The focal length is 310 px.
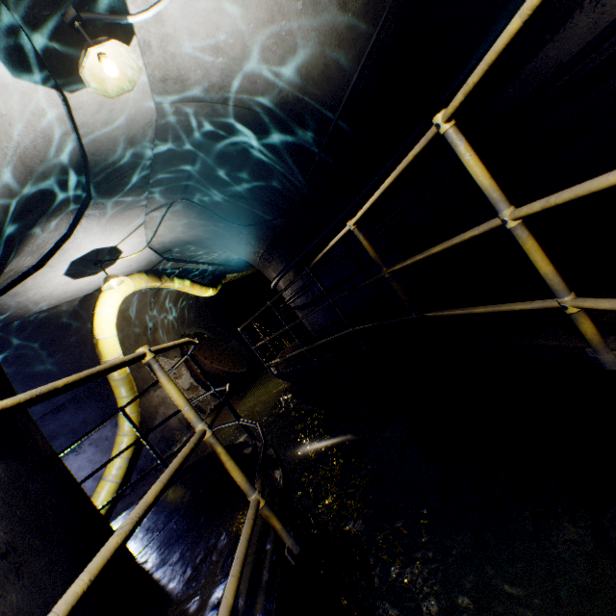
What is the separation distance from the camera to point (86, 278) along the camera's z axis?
5980mm

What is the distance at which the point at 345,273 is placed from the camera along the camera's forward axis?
5.52 m

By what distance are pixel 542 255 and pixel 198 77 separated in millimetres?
3923

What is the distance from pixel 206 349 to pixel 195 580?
34.5 ft

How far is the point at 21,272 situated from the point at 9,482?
4.09 m

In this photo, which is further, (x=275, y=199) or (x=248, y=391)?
(x=248, y=391)

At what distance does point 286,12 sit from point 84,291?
20.2ft

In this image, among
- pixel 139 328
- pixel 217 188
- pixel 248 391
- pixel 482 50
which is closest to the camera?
pixel 482 50

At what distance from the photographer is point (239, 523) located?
6.81ft

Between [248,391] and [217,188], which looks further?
[248,391]

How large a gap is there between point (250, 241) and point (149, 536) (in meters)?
5.06

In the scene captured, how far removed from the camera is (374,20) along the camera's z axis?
2.64 m

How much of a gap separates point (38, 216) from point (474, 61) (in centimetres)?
469

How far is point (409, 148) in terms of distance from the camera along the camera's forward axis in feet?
10.7

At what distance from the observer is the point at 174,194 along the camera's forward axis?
5.34 metres

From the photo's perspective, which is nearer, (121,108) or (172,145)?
(121,108)

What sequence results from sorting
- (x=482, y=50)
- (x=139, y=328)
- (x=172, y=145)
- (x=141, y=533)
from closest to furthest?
(x=482, y=50) < (x=141, y=533) < (x=172, y=145) < (x=139, y=328)

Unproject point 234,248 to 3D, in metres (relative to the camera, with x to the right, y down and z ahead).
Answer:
(-1.73, -1.39, 7.25)

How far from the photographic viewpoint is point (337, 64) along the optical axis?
3.14 meters

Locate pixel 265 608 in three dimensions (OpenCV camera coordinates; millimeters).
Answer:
(-182, 1280, 1311)

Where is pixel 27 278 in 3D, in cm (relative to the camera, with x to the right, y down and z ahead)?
(-439, -46, 482)

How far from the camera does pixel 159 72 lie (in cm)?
330

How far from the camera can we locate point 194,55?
3225 mm
